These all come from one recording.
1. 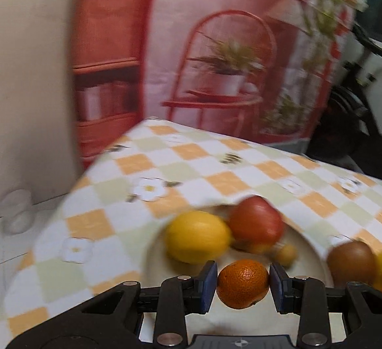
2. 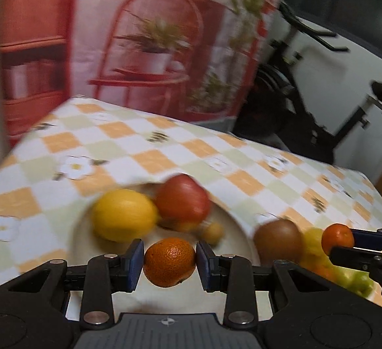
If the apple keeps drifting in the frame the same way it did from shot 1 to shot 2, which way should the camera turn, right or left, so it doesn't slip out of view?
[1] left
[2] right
1
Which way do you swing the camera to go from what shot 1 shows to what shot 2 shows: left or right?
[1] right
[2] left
1
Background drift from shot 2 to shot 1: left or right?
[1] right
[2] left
1
